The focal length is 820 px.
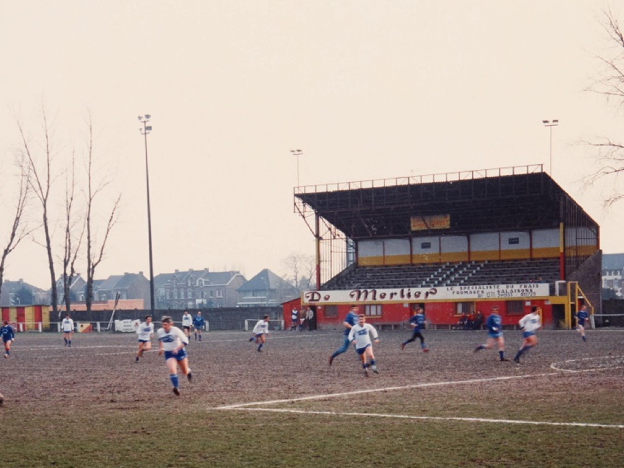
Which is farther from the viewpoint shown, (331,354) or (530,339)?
(331,354)

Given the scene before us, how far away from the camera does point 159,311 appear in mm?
70316

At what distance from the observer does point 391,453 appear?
36.3 feet

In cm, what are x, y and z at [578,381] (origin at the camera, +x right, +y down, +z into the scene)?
(634, 350, 1952)

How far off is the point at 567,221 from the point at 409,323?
1391 cm

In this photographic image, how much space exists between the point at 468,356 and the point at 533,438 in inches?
679

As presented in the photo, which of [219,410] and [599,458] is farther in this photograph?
[219,410]

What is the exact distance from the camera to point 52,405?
1692cm

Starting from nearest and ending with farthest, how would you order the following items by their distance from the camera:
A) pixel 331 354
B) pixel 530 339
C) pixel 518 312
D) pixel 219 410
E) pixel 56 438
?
1. pixel 56 438
2. pixel 219 410
3. pixel 530 339
4. pixel 331 354
5. pixel 518 312

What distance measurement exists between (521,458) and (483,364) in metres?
15.3

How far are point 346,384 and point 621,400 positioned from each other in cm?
670

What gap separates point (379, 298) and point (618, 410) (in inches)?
1705

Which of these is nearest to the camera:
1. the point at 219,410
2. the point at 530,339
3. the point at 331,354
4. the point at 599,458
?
the point at 599,458

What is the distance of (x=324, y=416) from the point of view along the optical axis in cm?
1466

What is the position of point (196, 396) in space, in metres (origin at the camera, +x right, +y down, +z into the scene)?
(-2.55, 3.59, 18.07)

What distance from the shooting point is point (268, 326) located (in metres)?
60.0

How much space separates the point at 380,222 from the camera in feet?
219

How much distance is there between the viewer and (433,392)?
58.7 feet

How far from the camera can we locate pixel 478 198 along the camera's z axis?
57.5 metres

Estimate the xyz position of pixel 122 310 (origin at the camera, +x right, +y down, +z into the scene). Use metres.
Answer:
(-15.19, 6.12, 65.94)

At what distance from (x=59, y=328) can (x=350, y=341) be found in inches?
1896

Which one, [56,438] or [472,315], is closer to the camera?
[56,438]

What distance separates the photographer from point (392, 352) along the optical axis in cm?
3222
